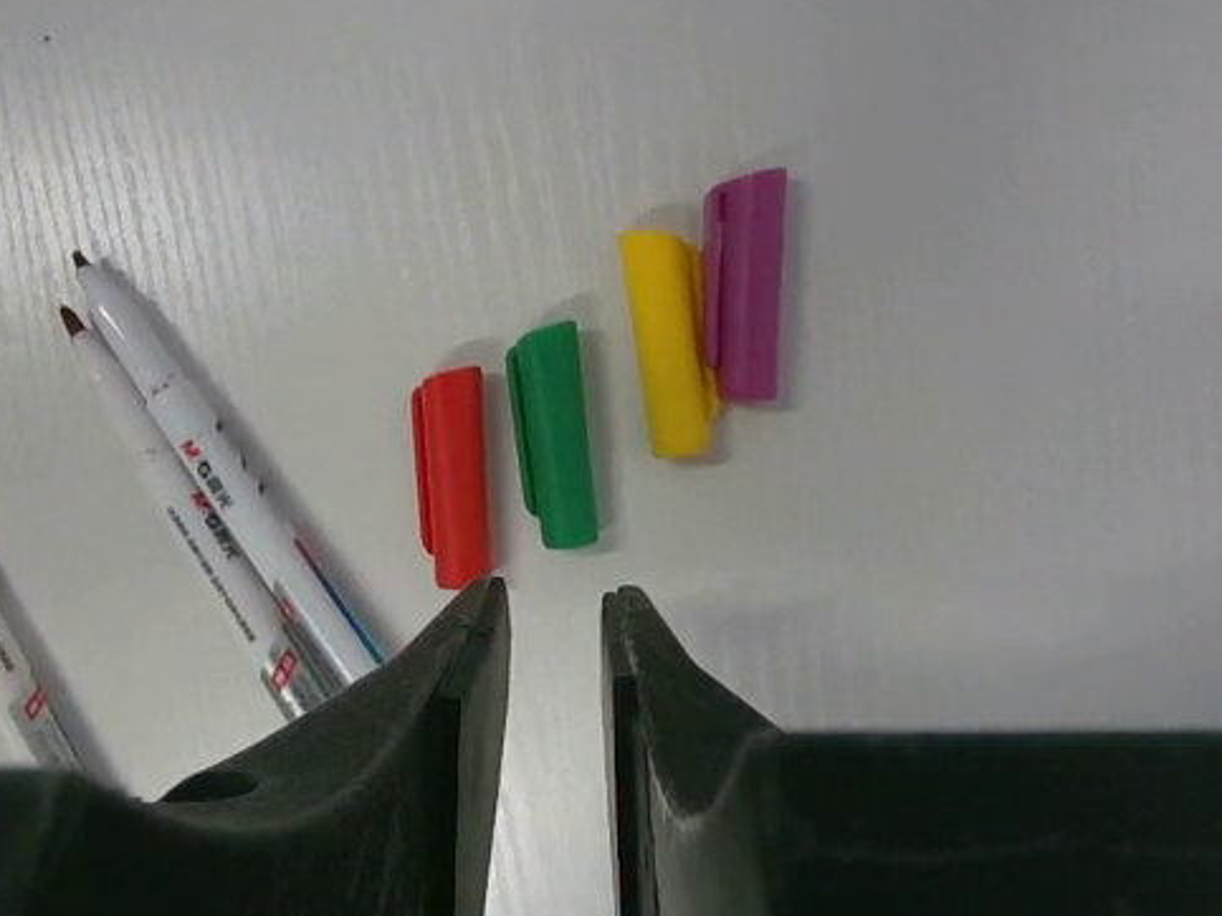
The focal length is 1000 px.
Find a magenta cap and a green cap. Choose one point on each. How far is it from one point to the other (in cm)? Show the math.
Magenta cap: at (745, 208), depth ≈ 17.7 cm
Green cap: at (542, 363), depth ≈ 18.2 cm
Offset across the image ≈ 4.5 cm
Depth offset = 18.2 - 17.7 = 0.5 cm
Total distance = √(offset across the image² + depth offset²) = √(4.5² + 0.5²) = 4.5 cm
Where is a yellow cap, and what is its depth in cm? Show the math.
Pixel: (661, 261)
Opposite edges: (656, 231), (691, 456)
Span in pixels = √((691 - 656)² + (456 - 231)²) = 228 px
Actual span ≈ 4.1 cm
Distance from the camera = focal length · actual span / span in pixels = 1000 · 4.1 / 228 = 18.0 cm
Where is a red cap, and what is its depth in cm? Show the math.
Pixel: (449, 401)
Opposite edges: (418, 479), (486, 475)
Span in pixels = √((486 - 418)² + (479 - 475)²) = 68 px
Actual span ≈ 1.3 cm
Distance from the camera = focal length · actual span / span in pixels = 1000 · 1.3 / 68 = 19.1 cm
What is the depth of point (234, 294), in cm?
19.5
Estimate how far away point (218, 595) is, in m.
0.200
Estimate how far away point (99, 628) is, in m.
0.203
